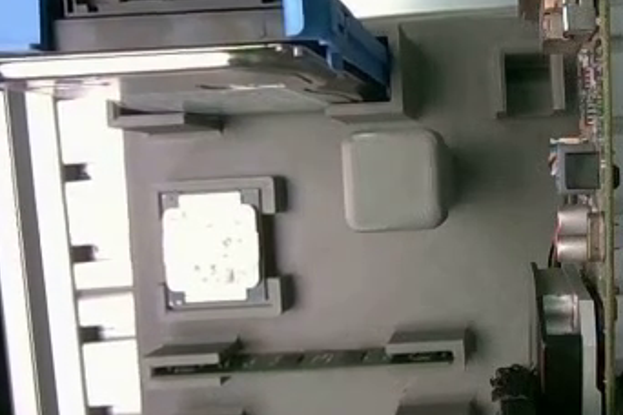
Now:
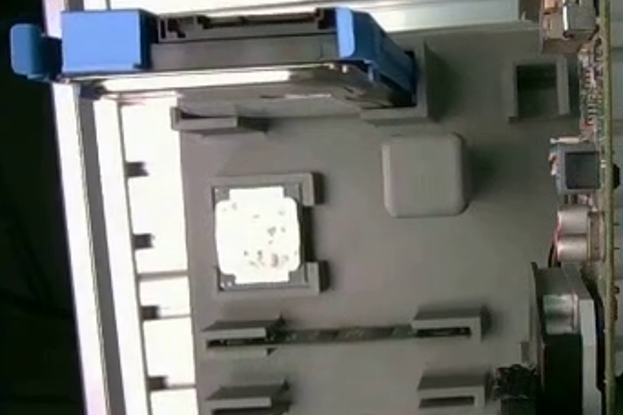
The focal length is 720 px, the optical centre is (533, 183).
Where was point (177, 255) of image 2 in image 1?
[122, 270]
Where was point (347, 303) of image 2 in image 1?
[313, 323]
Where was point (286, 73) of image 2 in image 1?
[225, 57]
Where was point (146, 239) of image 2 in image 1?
[88, 251]
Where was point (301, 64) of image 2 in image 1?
[241, 45]
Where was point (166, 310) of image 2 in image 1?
[110, 331]
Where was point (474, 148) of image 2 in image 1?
[456, 149]
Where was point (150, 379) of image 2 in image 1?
[91, 409]
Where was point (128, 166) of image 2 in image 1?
[66, 168]
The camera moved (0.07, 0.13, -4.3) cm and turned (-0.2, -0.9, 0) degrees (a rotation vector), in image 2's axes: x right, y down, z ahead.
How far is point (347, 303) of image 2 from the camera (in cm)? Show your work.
Same point in image 1: (313, 323)
Lens distortion: small
Without the rotation = (313, 323) rotated by (0.2, 0.9, 0) degrees = (325, 320)
Shift in x = 325 - 347 = -22 px
Pixels from centre = 325 - 533 = -208 px
Depth = (focal length * move right - pixels from centre * move ahead) / shift = (720 * 0.07 - (-208) * (-4.3)) / (-22) = (50.4 - 894.4) / (-22) = -844 / (-22) = 38.4 cm
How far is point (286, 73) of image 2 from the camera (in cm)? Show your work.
Same point in image 1: (225, 57)
Lens distortion: small
Without the rotation = (225, 57) rotated by (0.2, 0.9, 0) degrees = (238, 55)
Shift in x = 238 - 286 = -48 px
Pixels from centre = 238 - 533 = -295 px
Depth = (focal length * move right - pixels from centre * move ahead) / shift = (720 * 0.07 - (-295) * (-4.3)) / (-48) = (50.4 - 1268.5) / (-48) = -1218.1 / (-48) = 25.4 cm
